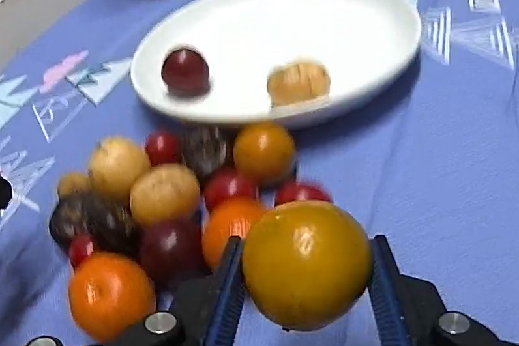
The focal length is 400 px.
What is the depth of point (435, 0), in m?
0.421
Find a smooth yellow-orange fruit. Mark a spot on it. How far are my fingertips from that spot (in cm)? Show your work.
Where the fingertips would meet: pixel (309, 259), depth ≈ 12.9 cm
Smooth yellow-orange fruit: pixel (307, 274), depth ≈ 9.6 cm
Forward = object depth - fingertip depth = 9.6 - 12.9 = -3.3 cm
Right of the fingertips ≈ -0.1 cm
Down from the fingertips ≈ -0.5 cm
Total distance = √(forward² + right² + down²) = √((-3.3)² + (-0.1)² + (-0.5)²) = 3.3 cm
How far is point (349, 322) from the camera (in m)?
0.182
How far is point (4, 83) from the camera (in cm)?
43.4
